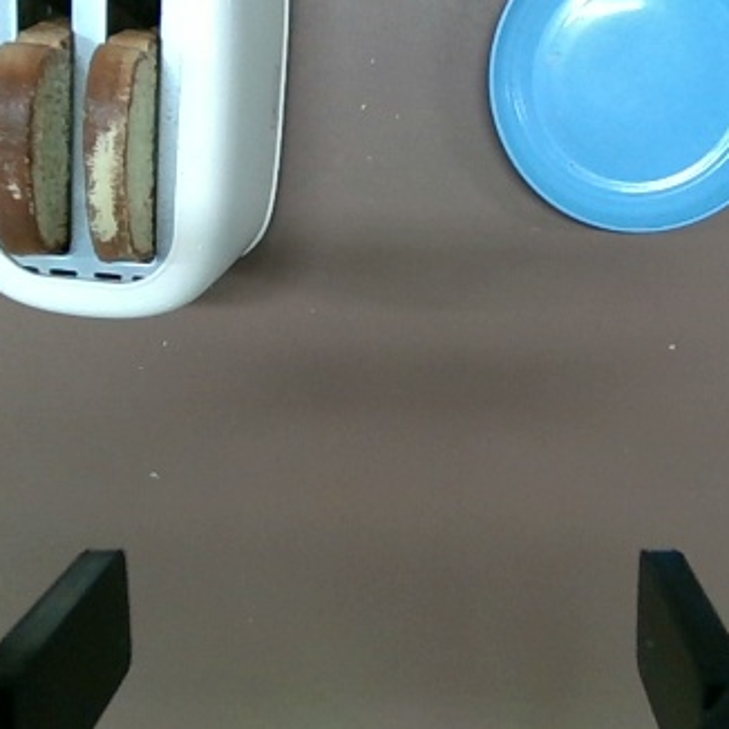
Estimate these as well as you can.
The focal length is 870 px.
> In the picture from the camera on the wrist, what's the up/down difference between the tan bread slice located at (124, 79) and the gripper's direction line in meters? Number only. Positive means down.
-0.112
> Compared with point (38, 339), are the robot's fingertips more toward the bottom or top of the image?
bottom
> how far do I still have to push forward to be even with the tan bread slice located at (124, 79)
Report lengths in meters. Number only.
0.211
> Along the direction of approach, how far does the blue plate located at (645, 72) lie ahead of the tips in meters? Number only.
0.405
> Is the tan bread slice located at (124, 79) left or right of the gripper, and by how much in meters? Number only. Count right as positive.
-0.124
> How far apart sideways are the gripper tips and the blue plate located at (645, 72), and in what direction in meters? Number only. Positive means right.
0.140
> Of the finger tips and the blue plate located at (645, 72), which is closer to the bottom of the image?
the finger tips
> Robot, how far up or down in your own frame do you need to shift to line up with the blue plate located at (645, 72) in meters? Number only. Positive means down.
-0.134
